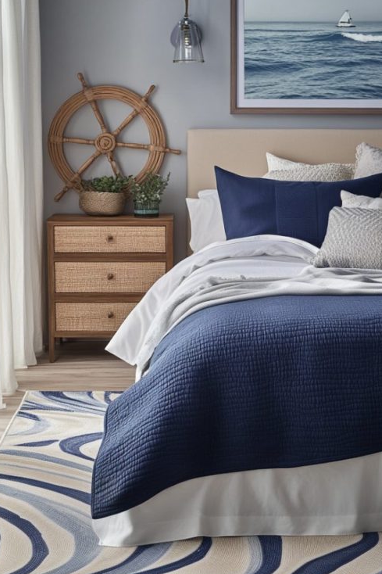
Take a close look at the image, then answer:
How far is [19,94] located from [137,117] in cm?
80

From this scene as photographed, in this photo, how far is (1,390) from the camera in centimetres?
384

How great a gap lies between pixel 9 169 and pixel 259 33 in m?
1.56

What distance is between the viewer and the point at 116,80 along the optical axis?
187 inches

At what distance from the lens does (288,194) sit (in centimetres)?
404

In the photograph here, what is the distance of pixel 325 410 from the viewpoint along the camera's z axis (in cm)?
240

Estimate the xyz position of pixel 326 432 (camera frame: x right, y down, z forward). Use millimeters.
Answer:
(374, 403, 2396)

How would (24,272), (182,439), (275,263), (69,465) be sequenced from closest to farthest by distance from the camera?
(182,439) → (69,465) → (275,263) → (24,272)

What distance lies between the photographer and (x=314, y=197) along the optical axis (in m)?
3.99

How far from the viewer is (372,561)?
7.59 feet

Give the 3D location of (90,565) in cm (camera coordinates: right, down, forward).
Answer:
(-27, 73, 230)

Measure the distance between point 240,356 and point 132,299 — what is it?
6.75 feet

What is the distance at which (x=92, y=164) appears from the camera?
481cm

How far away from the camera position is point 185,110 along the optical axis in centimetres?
477

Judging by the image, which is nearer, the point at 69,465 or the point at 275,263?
the point at 69,465

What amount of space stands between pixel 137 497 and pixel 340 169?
2471mm

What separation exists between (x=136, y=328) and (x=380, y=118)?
6.34 feet

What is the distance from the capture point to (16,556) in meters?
2.34

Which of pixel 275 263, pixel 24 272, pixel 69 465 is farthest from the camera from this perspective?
pixel 24 272

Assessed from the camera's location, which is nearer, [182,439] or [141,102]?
[182,439]

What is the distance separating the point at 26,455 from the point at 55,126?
87.3 inches

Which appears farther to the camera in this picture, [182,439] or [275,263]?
[275,263]

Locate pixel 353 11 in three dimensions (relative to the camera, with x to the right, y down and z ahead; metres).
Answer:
(0.87, -1.48, 4.67)
